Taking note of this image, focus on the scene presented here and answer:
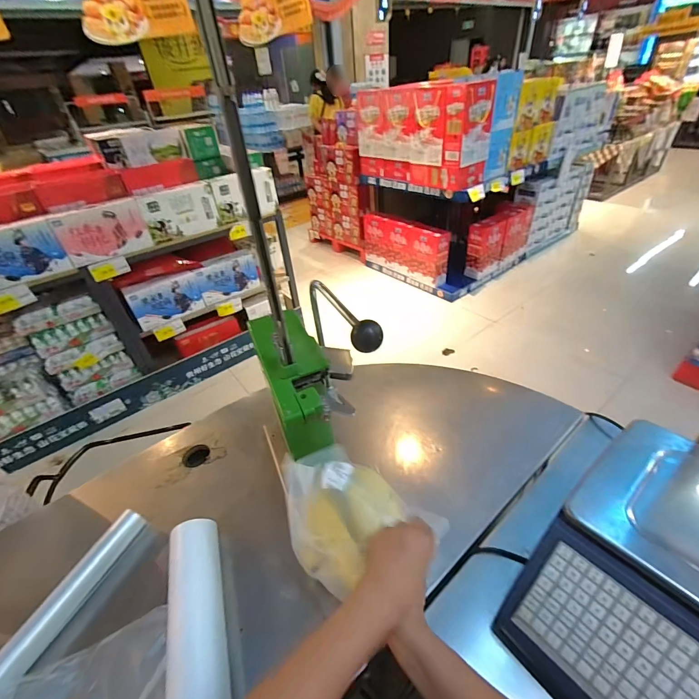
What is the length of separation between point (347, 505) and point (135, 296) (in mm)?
1741

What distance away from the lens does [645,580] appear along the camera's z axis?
408mm

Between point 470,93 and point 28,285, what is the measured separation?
8.217 feet

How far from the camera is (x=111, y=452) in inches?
50.86

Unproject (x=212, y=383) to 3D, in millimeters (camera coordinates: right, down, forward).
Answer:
(-884, 221, 2242)

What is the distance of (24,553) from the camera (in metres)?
0.748

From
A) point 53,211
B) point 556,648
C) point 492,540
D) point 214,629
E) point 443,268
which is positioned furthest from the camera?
point 443,268

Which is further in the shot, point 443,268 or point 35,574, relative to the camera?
point 443,268

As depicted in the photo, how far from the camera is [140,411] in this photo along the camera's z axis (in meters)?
1.996

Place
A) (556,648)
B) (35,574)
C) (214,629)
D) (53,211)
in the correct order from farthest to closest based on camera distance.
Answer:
(53,211) > (35,574) > (214,629) > (556,648)

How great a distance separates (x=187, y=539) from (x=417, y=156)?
2622mm

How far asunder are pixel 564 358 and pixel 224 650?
7.253 feet

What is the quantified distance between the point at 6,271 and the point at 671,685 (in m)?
2.164

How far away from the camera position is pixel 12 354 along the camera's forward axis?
177.0 centimetres

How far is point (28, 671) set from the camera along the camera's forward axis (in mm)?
472

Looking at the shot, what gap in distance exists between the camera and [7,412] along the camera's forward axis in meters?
1.608

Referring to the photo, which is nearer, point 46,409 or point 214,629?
point 214,629

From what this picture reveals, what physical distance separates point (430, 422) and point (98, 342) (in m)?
1.767

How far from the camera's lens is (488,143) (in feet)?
7.475

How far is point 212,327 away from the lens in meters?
2.148

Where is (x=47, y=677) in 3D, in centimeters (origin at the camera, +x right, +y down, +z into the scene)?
(-40.0, 43.5, 46.1)

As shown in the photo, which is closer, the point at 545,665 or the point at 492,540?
the point at 545,665

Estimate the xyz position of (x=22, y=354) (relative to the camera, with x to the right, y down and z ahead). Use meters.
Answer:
(-1.678, 0.027, 1.781)
